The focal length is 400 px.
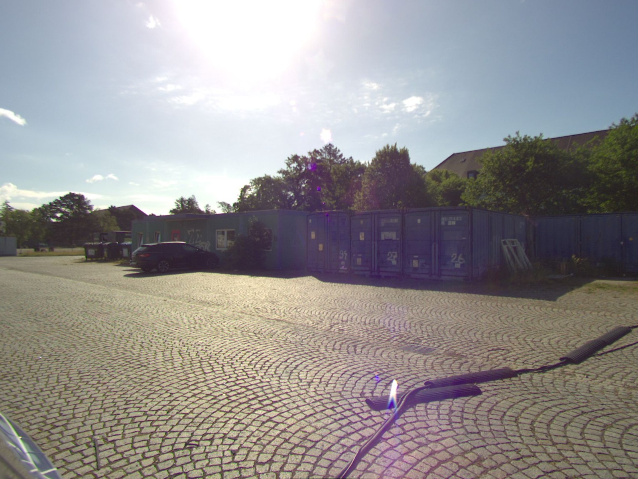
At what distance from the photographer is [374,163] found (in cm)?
4616

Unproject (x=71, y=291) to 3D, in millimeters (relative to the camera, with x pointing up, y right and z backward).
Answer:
(-1726, -8343, -13728)

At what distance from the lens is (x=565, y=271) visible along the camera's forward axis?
15.2 metres

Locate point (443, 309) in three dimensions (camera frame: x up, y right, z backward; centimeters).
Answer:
(-156, 283, -896)

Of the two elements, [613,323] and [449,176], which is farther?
[449,176]

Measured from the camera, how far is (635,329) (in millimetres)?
6722

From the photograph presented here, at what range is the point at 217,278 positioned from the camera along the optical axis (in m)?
18.3

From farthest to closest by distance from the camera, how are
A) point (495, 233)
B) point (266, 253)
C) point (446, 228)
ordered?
1. point (266, 253)
2. point (495, 233)
3. point (446, 228)

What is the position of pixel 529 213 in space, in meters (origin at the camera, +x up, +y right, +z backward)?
(2.03, 16.81, -31.17)

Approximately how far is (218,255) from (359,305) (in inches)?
578

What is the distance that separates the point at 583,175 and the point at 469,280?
1956 cm

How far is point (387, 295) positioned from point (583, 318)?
16.0 feet

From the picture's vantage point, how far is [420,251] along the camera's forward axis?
46.7 feet

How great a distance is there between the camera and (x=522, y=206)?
3074cm

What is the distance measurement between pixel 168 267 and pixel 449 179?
2079 inches

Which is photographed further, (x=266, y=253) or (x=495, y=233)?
(x=266, y=253)

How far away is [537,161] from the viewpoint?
2837cm

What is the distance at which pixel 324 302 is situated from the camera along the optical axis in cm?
1048

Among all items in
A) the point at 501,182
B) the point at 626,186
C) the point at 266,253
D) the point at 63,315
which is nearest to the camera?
the point at 63,315

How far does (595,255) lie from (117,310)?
18.0 metres

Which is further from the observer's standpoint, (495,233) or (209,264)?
(209,264)

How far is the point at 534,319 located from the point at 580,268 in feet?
33.4

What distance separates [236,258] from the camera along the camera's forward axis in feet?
64.6
